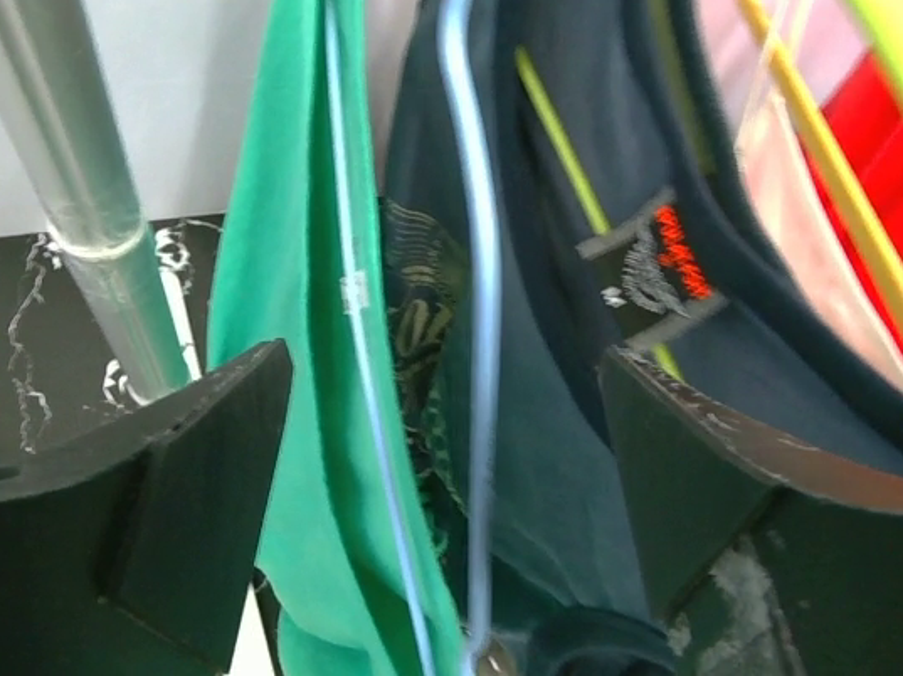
**Question:** Is the part of the red garment at <868, 125> lost if only the right half of the frame is kept?
Options: no | yes
**Answer:** no

**Question:** Someone sharing the camera's viewpoint is told to glance toward the red garment at <868, 125>. With 12 o'clock straight ahead, should they glance nearer 9 o'clock or 3 o'clock?
Options: 9 o'clock | 3 o'clock
**Answer:** 3 o'clock

